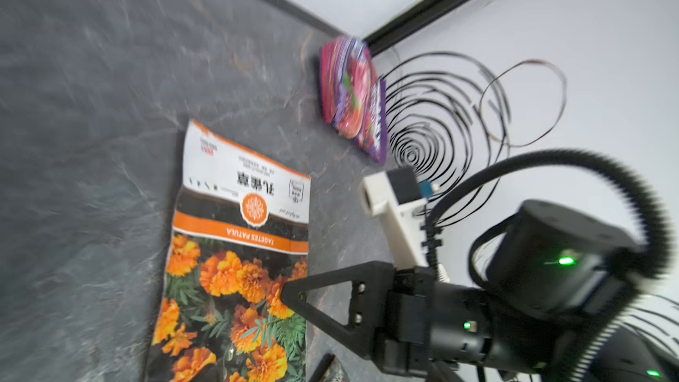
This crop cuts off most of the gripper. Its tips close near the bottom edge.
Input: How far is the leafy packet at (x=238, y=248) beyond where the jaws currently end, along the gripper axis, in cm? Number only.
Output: 9.9
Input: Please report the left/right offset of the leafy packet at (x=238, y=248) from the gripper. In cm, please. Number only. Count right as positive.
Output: -6.1
